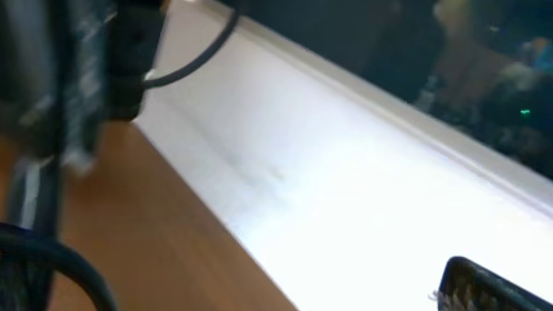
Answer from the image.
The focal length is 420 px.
### Any idea how far the surface at (x=70, y=32) is from the surface at (x=251, y=132)?
74.5cm or so.

### Tell me the distance between the surface at (x=337, y=239) and the surface at (x=29, y=78).
Best guess: 65.3cm.

### I need to know if the surface at (x=27, y=248) is closer than 20cm to the camera.
yes

### Tell me how far it is between the surface at (x=27, y=248) and the surface at (x=80, y=109).
It comes to 3.1cm.

